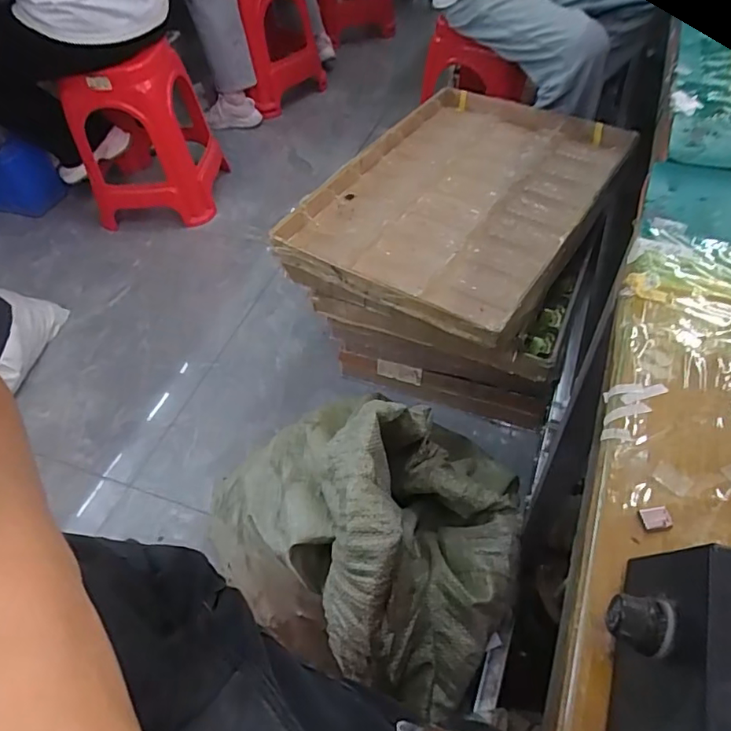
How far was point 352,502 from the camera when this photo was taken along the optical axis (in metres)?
0.528

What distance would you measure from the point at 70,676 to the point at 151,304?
1483 mm

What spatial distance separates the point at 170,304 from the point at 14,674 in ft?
4.793

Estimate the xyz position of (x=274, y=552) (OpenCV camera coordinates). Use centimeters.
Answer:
(-12.3, 25.3, 72.8)

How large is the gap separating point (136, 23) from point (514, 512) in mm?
1350

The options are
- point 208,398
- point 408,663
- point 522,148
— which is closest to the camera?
point 408,663

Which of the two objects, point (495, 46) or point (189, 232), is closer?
point (495, 46)

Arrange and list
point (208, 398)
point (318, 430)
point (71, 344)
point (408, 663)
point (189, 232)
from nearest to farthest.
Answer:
point (408, 663)
point (318, 430)
point (208, 398)
point (71, 344)
point (189, 232)

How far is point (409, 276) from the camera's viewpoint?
93.6 centimetres

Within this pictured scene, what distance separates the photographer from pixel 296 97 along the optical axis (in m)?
2.060

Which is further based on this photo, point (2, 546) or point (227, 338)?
point (227, 338)

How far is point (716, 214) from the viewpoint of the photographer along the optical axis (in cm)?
30.8

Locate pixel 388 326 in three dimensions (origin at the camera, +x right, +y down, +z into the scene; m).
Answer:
(0.043, -0.071, 0.986)

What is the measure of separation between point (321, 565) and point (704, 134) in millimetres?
582

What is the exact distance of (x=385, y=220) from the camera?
1.021m

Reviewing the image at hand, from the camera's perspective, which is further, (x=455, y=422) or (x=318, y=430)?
(x=455, y=422)

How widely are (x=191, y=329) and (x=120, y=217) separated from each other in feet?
1.558

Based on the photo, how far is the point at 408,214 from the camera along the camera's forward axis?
103.7 cm

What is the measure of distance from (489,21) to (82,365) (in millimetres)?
1293

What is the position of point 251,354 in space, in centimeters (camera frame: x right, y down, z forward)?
(-29.0, -2.9, 136.1)

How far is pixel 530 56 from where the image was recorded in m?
1.237

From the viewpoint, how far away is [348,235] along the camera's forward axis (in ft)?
3.357

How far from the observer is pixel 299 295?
1.383 meters
